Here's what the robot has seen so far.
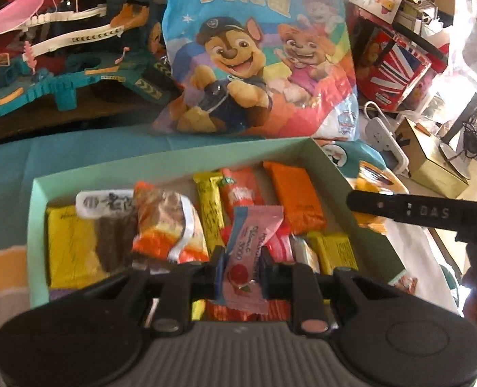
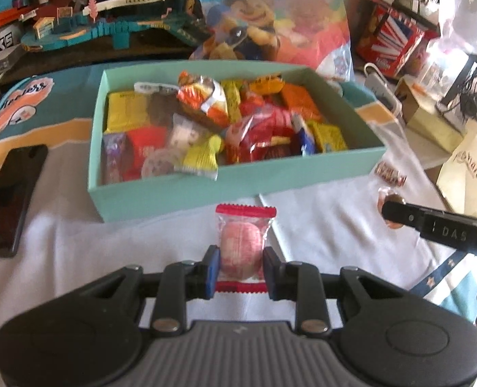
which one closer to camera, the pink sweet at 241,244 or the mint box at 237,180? The pink sweet.
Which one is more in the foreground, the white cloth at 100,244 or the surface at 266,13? The white cloth at 100,244.
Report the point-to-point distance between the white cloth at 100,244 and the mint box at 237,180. 158 mm.
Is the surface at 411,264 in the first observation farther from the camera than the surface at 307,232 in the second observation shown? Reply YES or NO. YES.
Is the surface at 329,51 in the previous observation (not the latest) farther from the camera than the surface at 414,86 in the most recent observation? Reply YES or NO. NO.
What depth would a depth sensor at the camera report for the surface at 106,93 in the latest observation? 343 mm.
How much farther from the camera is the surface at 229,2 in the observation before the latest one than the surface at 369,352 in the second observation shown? 328 mm.
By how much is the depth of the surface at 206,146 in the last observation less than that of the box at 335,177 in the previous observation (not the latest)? 91 mm.
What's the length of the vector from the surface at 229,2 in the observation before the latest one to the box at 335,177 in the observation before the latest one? 370 mm.
